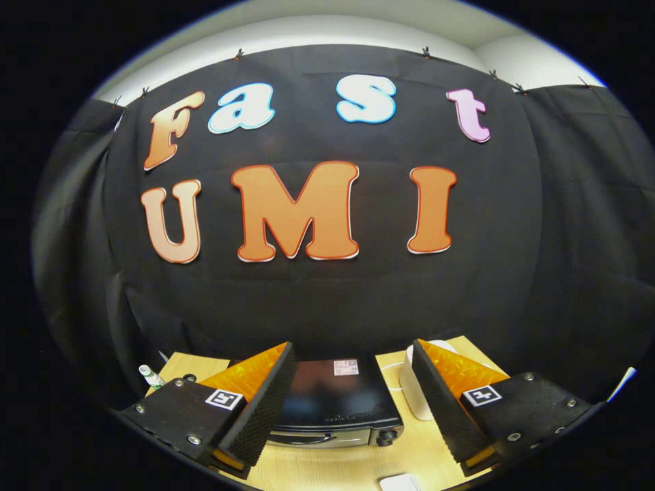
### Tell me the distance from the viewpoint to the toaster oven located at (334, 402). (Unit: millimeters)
around 274 mm

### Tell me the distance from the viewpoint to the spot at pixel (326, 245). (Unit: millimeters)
around 607 mm

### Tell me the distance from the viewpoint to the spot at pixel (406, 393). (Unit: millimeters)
around 414 mm

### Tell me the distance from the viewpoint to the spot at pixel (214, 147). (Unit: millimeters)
around 560 mm

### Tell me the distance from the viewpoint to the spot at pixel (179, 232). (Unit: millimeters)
around 606 mm

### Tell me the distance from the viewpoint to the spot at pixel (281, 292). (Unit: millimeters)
around 638 mm

